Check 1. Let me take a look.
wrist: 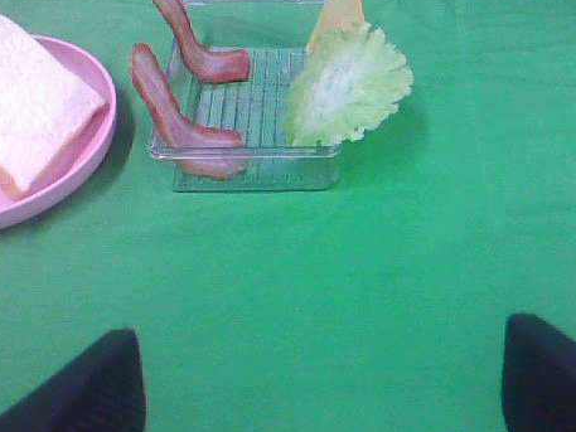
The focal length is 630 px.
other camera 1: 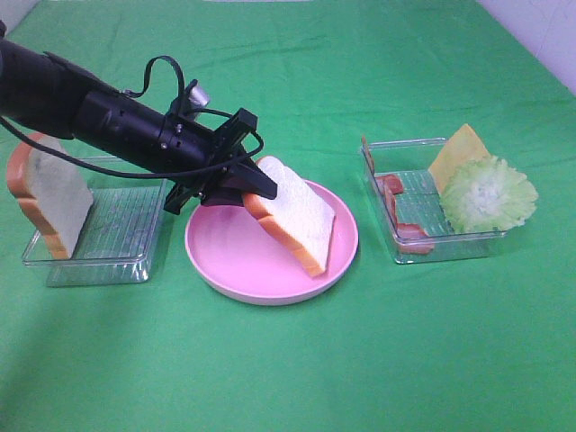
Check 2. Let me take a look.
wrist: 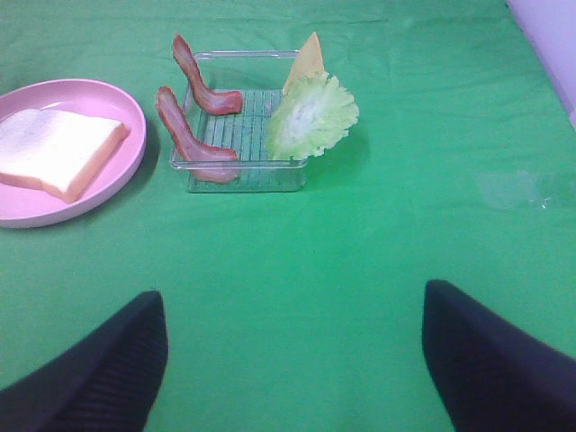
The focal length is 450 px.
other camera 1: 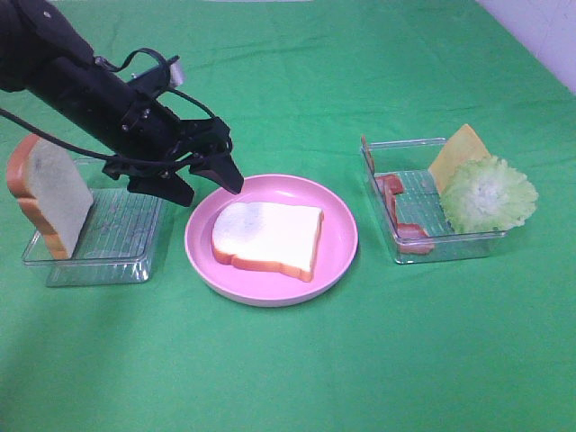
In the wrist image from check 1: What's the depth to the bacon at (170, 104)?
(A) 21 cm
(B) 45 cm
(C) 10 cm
(B)
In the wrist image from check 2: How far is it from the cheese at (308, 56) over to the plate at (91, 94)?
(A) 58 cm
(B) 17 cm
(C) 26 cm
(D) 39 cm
(C)
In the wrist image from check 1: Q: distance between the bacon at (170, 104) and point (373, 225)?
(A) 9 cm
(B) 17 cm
(B)
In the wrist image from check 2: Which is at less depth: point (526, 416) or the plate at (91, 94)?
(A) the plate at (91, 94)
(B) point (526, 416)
(B)
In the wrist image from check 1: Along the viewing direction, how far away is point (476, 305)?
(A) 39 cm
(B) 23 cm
(A)
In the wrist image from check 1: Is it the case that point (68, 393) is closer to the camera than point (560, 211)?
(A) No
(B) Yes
(B)
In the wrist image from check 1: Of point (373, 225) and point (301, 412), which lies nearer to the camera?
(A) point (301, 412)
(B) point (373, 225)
(A)
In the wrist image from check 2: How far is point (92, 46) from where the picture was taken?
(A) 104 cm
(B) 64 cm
(B)
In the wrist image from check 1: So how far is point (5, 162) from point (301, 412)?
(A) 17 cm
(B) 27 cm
(B)
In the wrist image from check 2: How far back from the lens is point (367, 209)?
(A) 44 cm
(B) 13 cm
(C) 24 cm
(A)
